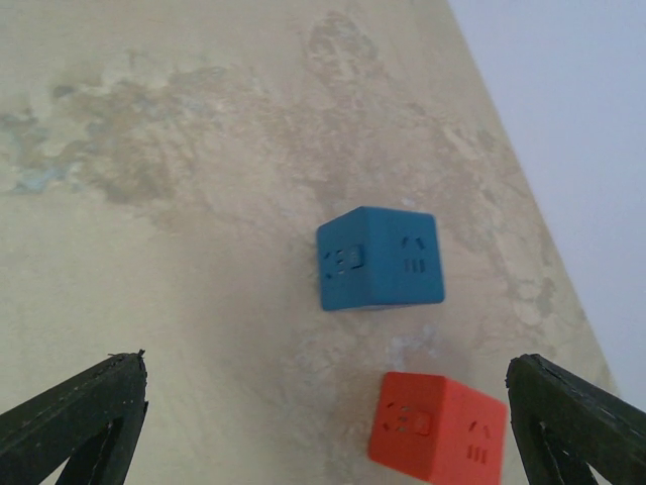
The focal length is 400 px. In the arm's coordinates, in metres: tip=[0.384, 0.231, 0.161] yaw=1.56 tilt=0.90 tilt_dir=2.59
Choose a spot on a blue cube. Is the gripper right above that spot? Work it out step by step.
Blue cube: at (380, 262)
Where the gripper would land: (181, 363)
Gap right in the picture ≈ 0.091 m
Gap up in the picture ≈ 0.057 m
Picture right, in the arm's axes = (cos(yaw), sin(yaw)) = (cos(1.56), sin(1.56)) = (0.011, 1.000)
Picture up, in the arm's axes = (-sin(yaw), cos(yaw)) = (-1.000, 0.011)
Move = gap right × picture right + gap up × picture up = 0.091 × (0.011, 1.000) + 0.057 × (-1.000, 0.011) = (-0.056, 0.092) m
New position = tip + move = (0.384, 0.231) + (-0.056, 0.092) = (0.328, 0.323) m
Length of the move = √((-0.056)² + 0.092²) = 0.108 m
Lined up (within 0.02 m)? 0.108 ≥ 0.02, so no
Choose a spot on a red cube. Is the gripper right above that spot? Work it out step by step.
Red cube: at (438, 429)
Where the gripper would land: (181, 363)
Gap right in the picture ≈ 0.131 m
Gap up in the picture ≈ -0.036 m
Picture right, in the arm's axes = (cos(yaw), sin(yaw)) = (cos(1.56), sin(1.56)) = (0.011, 1.000)
Picture up, in the arm's axes = (-sin(yaw), cos(yaw)) = (-1.000, 0.011)
Move = gap right × picture right + gap up × picture up = 0.131 × (0.011, 1.000) + (-0.036) × (-1.000, 0.011) = (0.037, 0.131) m
New position = tip + move = (0.384, 0.231) + (0.037, 0.131) = (0.421, 0.362) m
Length of the move = √(0.037² + 0.131²) = 0.136 m
Lined up (within 0.02 m)? 0.136 ≥ 0.02, so no
